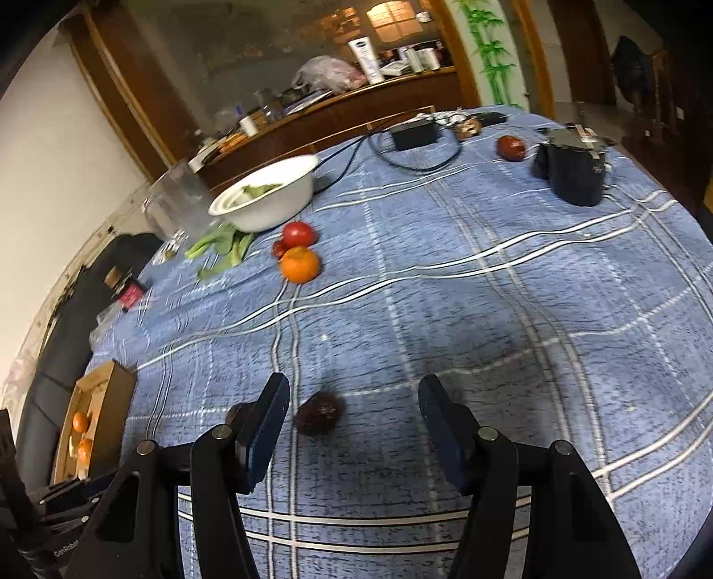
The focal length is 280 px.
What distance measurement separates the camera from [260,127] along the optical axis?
813 mm

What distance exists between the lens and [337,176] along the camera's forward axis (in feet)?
1.164

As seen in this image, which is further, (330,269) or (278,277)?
(278,277)

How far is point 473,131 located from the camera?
30.2 cm

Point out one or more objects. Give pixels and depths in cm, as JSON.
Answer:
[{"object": "tomato", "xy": [297, 235], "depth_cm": 24.9}, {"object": "dark round fruit", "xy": [320, 412], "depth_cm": 13.2}]

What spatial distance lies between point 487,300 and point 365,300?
0.261 feet

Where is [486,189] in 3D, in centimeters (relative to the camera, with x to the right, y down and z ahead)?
(12.6, -11.1, 21.8)

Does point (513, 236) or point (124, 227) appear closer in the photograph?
point (513, 236)

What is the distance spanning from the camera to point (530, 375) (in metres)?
0.108

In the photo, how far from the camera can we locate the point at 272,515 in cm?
11.3

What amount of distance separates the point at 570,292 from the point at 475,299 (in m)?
0.064

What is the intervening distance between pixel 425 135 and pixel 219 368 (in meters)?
0.390

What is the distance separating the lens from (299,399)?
15.6 centimetres

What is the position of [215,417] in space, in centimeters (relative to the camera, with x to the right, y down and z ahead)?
(-9.9, 8.0, 16.9)

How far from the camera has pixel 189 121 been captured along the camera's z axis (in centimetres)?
94.5

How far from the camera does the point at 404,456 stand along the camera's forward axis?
11.4 centimetres

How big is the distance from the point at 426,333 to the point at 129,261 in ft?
4.590

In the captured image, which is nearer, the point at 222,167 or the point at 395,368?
the point at 395,368
